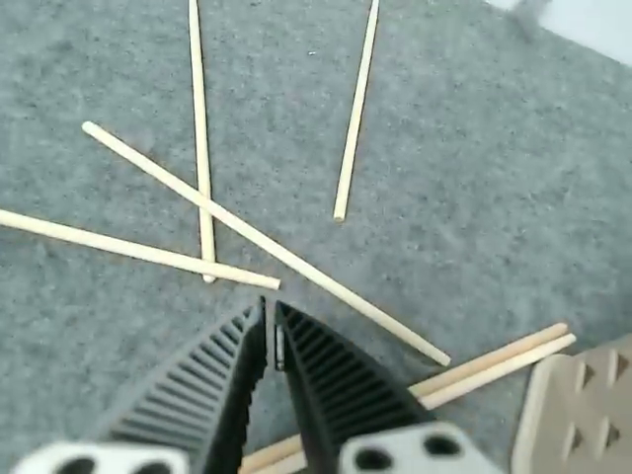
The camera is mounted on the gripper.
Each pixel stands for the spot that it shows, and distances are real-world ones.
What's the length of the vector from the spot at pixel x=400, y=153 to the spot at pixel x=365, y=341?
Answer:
112 millimetres.
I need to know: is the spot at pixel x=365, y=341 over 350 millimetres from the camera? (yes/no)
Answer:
No.
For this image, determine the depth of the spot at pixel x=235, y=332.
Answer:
111 millimetres.
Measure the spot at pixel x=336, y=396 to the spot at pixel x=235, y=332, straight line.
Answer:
33 millimetres.
